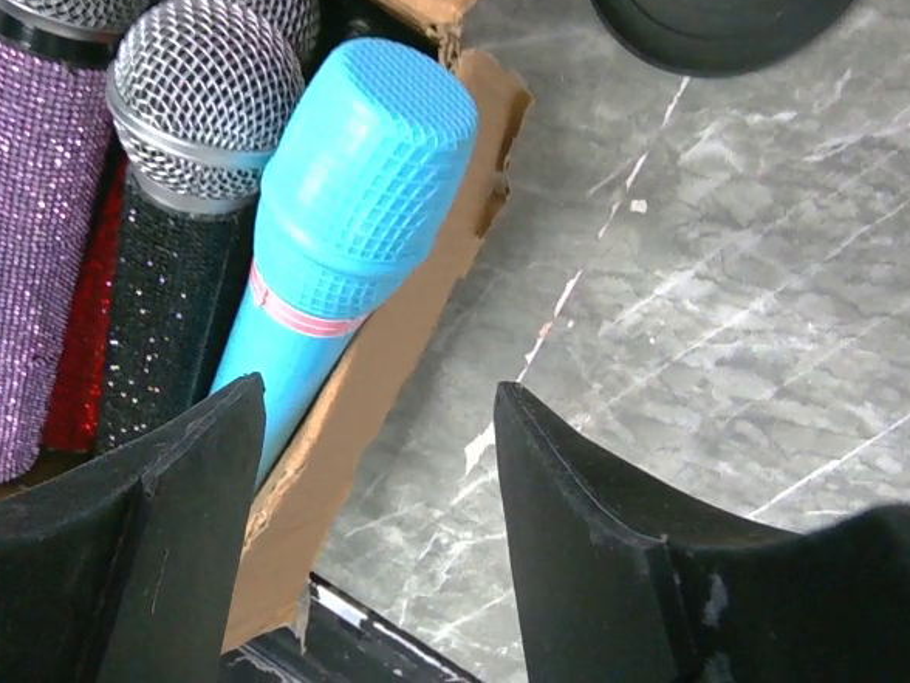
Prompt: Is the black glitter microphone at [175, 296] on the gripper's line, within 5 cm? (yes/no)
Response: No.

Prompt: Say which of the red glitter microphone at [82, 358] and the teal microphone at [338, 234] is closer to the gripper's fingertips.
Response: The teal microphone.

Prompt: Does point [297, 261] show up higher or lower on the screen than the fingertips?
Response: Higher.

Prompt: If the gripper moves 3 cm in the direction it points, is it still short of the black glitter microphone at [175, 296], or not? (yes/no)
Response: Yes.

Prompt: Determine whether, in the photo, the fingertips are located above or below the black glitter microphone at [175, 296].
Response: Below.

